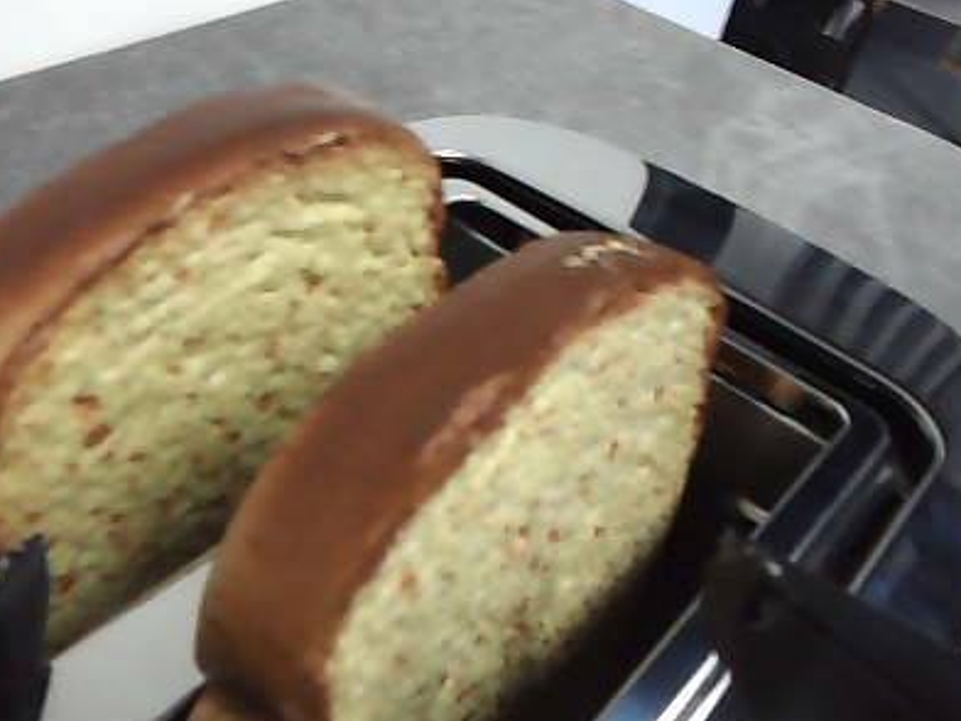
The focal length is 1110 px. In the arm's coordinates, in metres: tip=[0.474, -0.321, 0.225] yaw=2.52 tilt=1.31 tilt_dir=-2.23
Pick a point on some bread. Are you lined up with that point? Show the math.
Bread: pixel (449, 543)
Spot straight below the gripper: (380, 572)
Offset right in the image ~ 0.007 m
Offset up in the image ~ -0.003 m
Image right, in the arm's axes = (cos(yaw), sin(yaw)) = (cos(2.52), sin(2.52)) = (-0.813, 0.582)
Image up, in the arm's axes = (-sin(yaw), cos(yaw)) = (-0.582, -0.813)
Move = offset right * image right + offset up * image up = 0.007 * (-0.813, 0.582) + (-0.003) * (-0.582, -0.813) = (-0.004, 0.007) m
Target = tip + move = (0.474, -0.321) + (-0.004, 0.007) = (0.470, -0.314) m
Length of the move = sqrt((-0.004)**2 + 0.007**2) = 0.008 m
Lined up (within 0.02 m)? 0.008 < 0.02, so yes
